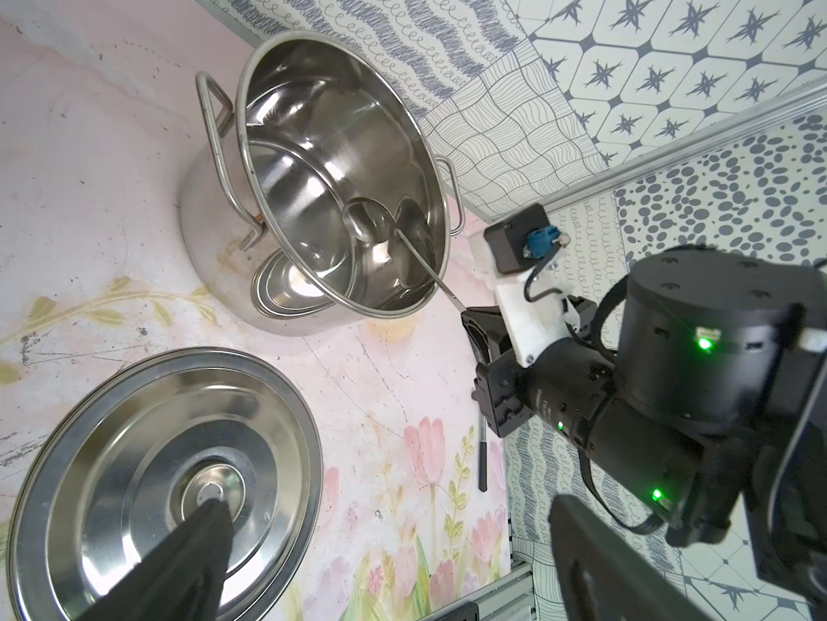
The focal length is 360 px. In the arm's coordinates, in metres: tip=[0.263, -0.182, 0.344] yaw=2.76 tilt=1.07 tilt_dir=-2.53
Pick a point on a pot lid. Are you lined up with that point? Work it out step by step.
Pot lid: at (198, 427)
Spot straight below the gripper: (130, 477)
Gap right in the image ~ 0.046 m
Gap up in the image ~ 0.040 m
Image right, in the arm's axes = (cos(yaw), sin(yaw)) = (cos(2.76), sin(2.76)) = (-0.928, 0.372)
Image up, in the arm's axes = (-sin(yaw), cos(yaw)) = (-0.372, -0.928)
Move = gap right * image right + gap up * image up = 0.046 * (-0.928, 0.372) + 0.040 * (-0.372, -0.928) = (-0.058, -0.020) m
Target = tip + move = (0.263, -0.182) + (-0.058, -0.020) = (0.205, -0.202) m
Length of the move = sqrt((-0.058)**2 + (-0.020)**2) = 0.061 m
Lined up (within 0.02 m)? 0.061 >= 0.02, so no
